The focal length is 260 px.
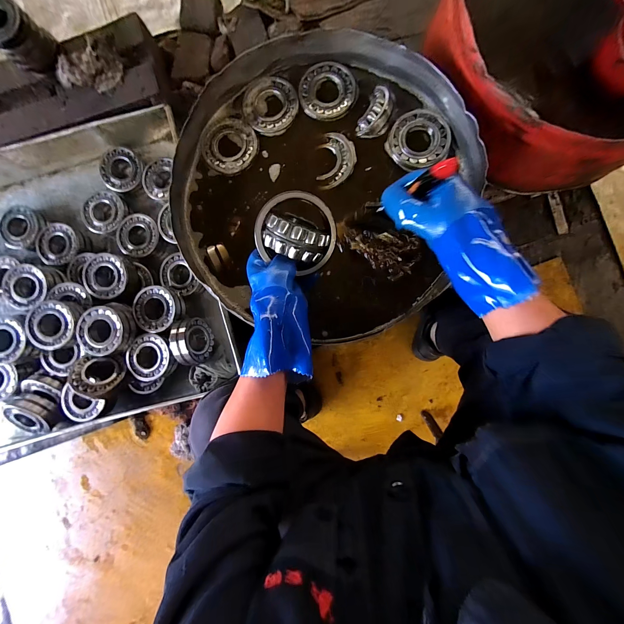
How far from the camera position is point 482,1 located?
573mm

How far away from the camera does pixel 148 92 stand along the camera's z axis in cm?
67.8

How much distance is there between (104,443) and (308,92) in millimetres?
1024

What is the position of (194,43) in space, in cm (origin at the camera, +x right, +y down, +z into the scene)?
(-33.9, -77.2, 76.1)

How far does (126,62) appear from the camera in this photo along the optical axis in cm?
70.0

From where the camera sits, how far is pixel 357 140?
51.7 cm

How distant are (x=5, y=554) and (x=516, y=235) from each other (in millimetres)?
1770

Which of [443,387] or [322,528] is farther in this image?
[443,387]

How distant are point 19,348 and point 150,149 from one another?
1.830 ft

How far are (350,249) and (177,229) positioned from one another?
1.064 feet

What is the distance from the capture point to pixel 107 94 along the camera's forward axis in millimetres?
670

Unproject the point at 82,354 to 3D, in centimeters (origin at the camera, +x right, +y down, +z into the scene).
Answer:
(-51.6, 9.6, 59.6)

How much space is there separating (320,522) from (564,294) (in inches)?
33.88

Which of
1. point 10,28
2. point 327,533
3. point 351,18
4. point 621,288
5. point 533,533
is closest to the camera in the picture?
point 533,533

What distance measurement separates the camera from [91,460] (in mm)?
767

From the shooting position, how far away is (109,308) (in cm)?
57.3

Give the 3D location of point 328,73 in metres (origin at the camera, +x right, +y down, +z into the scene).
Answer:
(0.031, -0.461, 0.512)

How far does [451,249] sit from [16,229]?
0.937 meters

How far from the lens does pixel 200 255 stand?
0.506 metres

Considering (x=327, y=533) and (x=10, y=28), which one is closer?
(x=327, y=533)

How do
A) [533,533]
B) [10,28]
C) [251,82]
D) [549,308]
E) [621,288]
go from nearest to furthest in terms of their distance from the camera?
[533,533]
[549,308]
[251,82]
[10,28]
[621,288]

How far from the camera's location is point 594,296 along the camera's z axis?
0.723 m

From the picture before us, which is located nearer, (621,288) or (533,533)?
(533,533)
